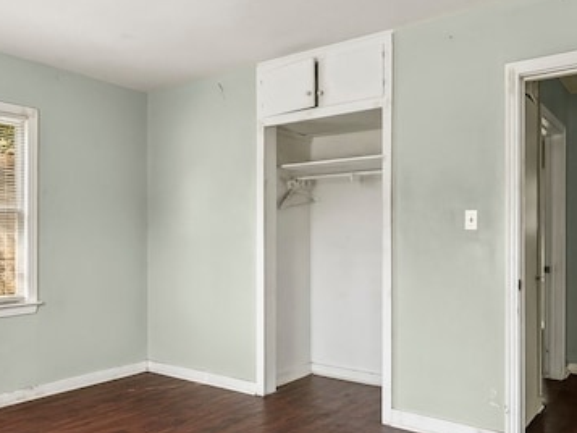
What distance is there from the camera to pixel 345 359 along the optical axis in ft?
15.4

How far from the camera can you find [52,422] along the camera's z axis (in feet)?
11.7

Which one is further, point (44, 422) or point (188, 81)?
point (188, 81)

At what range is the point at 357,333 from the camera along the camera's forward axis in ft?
15.2

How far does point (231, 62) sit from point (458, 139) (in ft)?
6.11

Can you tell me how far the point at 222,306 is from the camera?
4.49 m

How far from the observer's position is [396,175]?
11.5 ft

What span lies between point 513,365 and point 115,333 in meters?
3.20

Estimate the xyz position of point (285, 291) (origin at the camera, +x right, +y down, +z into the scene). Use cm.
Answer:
(-3, 63, 461)

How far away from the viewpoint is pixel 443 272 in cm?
332

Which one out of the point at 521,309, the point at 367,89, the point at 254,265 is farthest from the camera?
the point at 254,265

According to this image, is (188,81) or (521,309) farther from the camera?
(188,81)

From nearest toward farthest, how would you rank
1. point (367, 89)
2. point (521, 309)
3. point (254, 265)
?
point (521, 309), point (367, 89), point (254, 265)

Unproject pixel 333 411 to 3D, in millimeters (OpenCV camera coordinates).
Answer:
(316, 1362, 3811)

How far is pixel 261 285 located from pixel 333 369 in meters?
1.13

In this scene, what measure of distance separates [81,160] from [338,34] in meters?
2.29

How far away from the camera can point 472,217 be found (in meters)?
3.21

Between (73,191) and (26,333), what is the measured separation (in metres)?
1.15

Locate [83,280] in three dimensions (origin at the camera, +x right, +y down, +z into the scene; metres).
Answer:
(-1.67, 0.52, 4.47)

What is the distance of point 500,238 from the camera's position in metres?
3.11

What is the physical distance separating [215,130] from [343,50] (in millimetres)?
1309

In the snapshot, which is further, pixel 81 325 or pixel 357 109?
pixel 81 325

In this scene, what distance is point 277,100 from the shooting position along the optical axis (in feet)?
13.4
